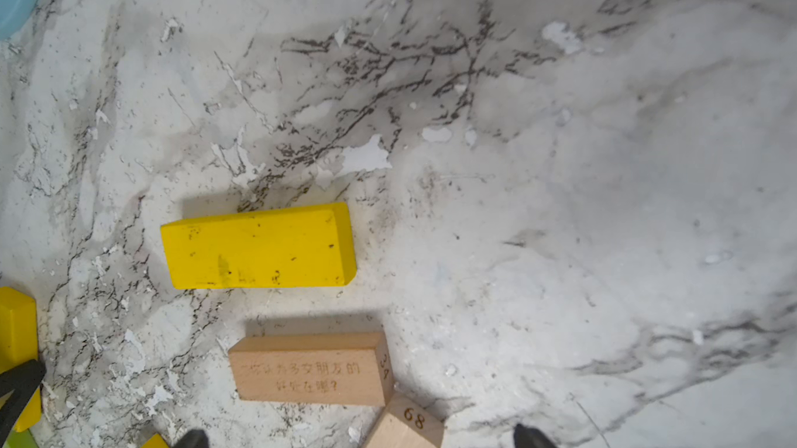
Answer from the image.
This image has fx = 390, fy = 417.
The estimated width of the yellow block at (x=288, y=247) is 3 cm.
The camera is separated from the yellow block at (x=288, y=247) by 16 cm.
